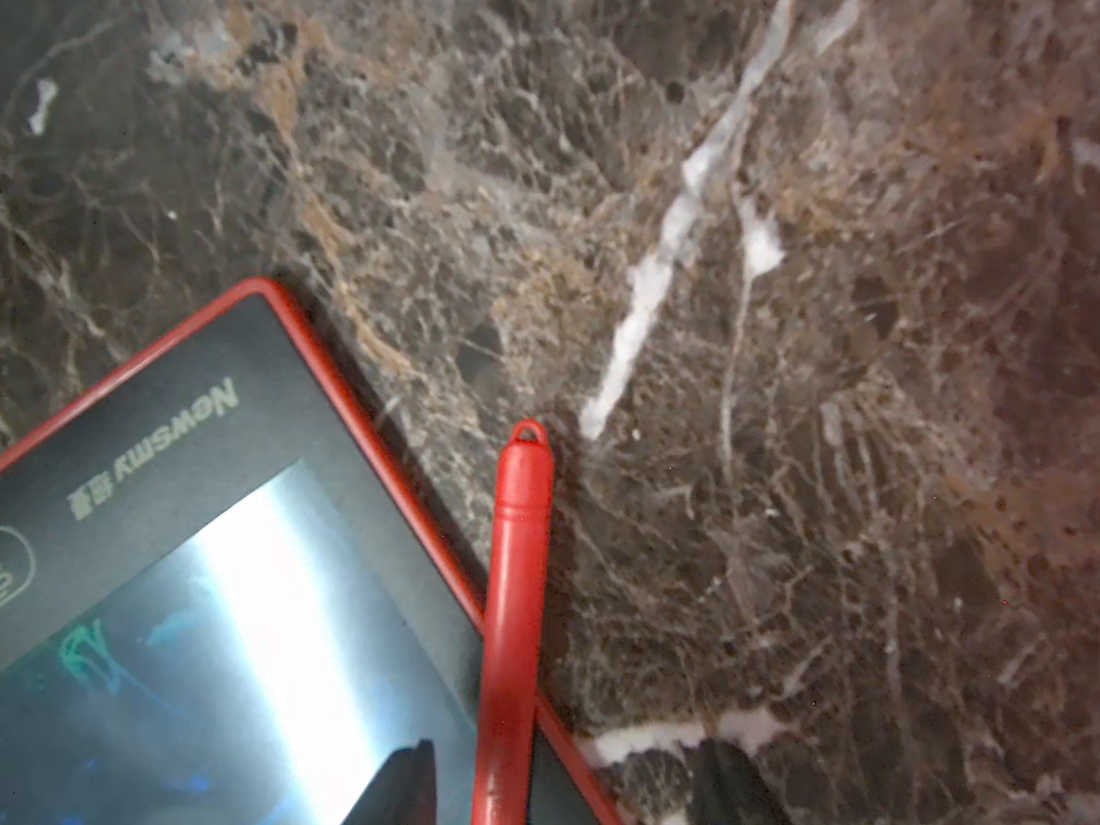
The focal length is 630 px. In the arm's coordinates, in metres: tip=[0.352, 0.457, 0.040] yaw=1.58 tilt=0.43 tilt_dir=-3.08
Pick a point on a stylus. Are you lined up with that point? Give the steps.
Stylus: pixel (511, 624)
Going straight down, the gripper lands at: (561, 722)
Offset right in the image ~ -0.009 m
Offset up in the image ~ 0.018 m
Image right, in the arm's axes = (cos(yaw), sin(yaw)) = (cos(1.58), sin(1.58)) = (-0.009, 1.000)
Image up, in the arm's axes = (-sin(yaw), cos(yaw)) = (-1.000, -0.009)
Move = offset right * image right + offset up * image up = -0.009 * (-0.009, 1.000) + 0.018 * (-1.000, -0.009) = (-0.018, -0.009) m
Goal = tip + move = (0.352, 0.457) + (-0.018, -0.009) = (0.334, 0.448) m
Distance to move = sqrt((-0.018)**2 + (-0.009)**2) = 0.02012 m
Lined up (within 0.02 m)? 0.02012 >= 0.02, so no
